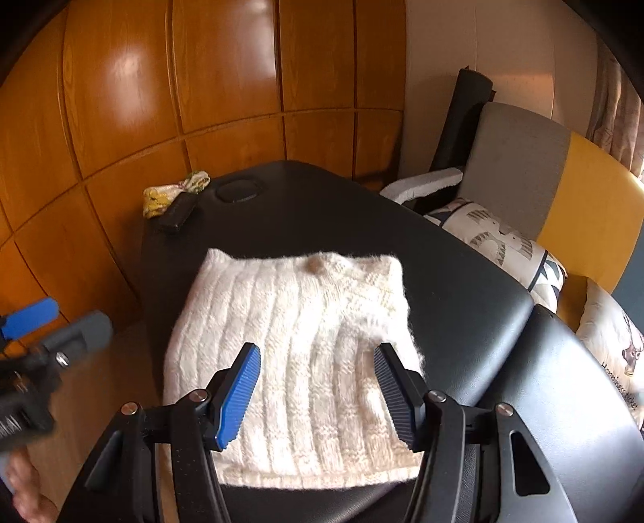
Operator: Find the black padded table and give the pixel.
Robot: (330,217)
Operator: Give the pixel coordinates of the crumpled yellow-white cloth.
Robot: (173,193)
Operator: Order the black remote and the spot at (131,225) by distance to the camera: which is closest? Reply in plain English.
Robot: In this photo, of the black remote and the spot at (131,225), the one closer to the camera is the black remote.
